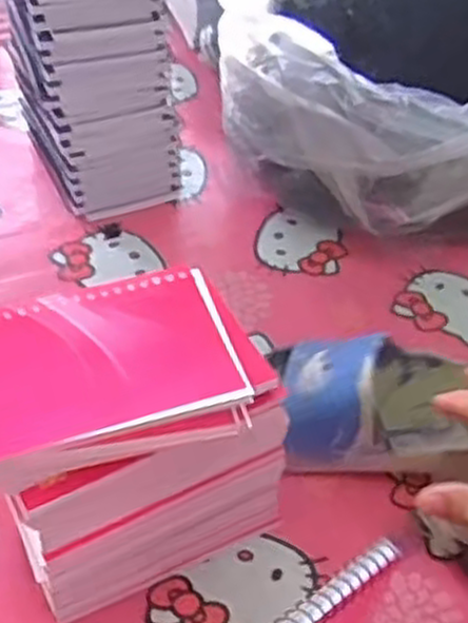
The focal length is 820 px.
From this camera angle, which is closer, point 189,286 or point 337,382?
point 189,286

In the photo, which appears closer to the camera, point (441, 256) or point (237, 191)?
point (441, 256)

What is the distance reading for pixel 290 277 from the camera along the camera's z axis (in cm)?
61.8

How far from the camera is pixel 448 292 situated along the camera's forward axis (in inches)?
24.09

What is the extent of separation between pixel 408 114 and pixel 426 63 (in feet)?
0.195

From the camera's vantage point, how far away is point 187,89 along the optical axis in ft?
2.672

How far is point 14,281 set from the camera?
608 mm

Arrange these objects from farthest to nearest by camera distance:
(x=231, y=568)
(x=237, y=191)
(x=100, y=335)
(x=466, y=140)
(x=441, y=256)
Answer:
1. (x=237, y=191)
2. (x=441, y=256)
3. (x=466, y=140)
4. (x=231, y=568)
5. (x=100, y=335)

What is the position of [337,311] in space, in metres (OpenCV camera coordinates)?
(0.075, 0.000, 0.592)

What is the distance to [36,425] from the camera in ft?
1.096

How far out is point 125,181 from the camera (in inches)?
25.75

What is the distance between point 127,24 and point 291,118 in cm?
13.2

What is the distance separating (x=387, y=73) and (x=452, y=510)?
327 millimetres

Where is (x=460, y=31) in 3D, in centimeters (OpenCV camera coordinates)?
(16.5, -20.4, 59.8)

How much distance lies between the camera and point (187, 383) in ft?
1.149

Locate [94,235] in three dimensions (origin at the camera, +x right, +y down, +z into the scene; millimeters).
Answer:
(-109, -59, 645)

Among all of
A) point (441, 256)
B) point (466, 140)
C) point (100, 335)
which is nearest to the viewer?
point (100, 335)

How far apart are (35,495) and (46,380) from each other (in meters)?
0.050

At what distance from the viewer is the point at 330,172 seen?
609 millimetres

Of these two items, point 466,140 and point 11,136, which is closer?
point 466,140

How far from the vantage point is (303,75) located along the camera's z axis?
0.574 meters

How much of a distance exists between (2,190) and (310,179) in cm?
25.5

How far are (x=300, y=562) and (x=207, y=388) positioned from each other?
0.517ft
